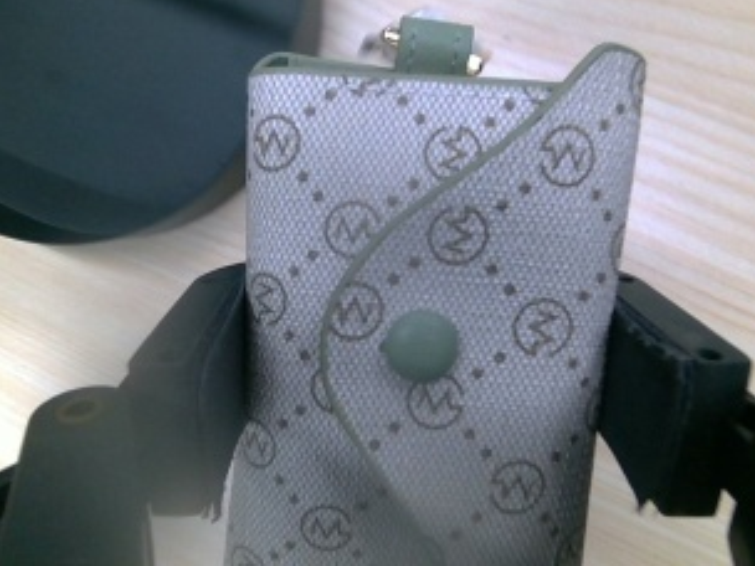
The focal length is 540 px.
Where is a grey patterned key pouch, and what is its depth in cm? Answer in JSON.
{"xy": [433, 316], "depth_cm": 7.8}
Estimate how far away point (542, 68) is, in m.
0.168
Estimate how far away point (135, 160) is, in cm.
18.3
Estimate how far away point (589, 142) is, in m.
0.073
